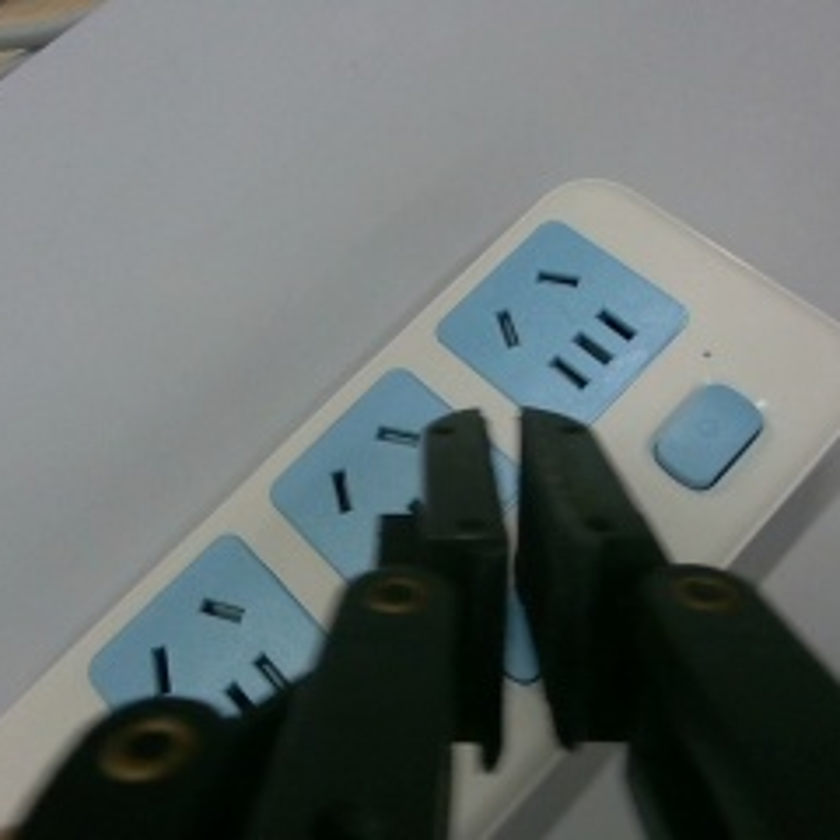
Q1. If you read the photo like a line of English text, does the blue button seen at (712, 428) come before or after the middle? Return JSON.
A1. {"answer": "after"}

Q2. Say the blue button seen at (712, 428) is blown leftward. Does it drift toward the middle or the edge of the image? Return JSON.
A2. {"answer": "the middle"}

